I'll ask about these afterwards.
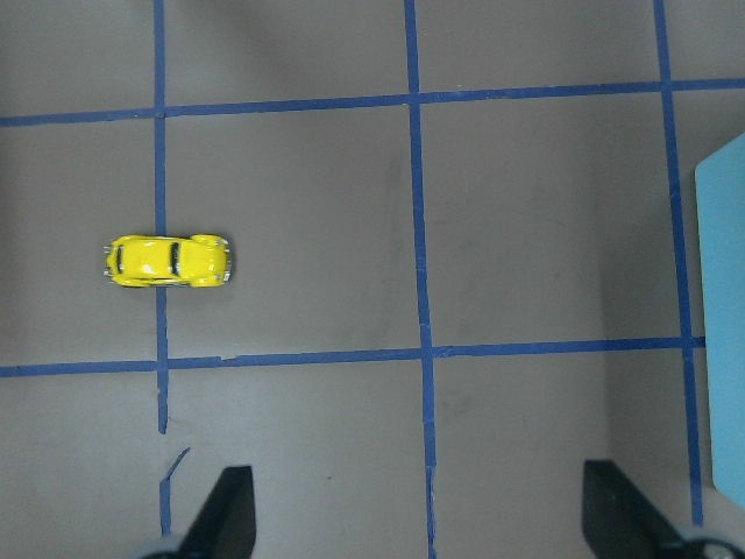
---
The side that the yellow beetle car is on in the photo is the left.
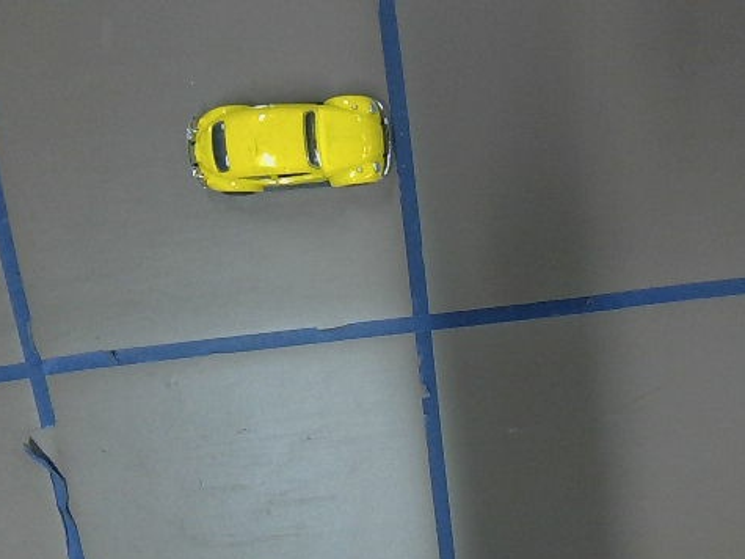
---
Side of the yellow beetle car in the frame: left.
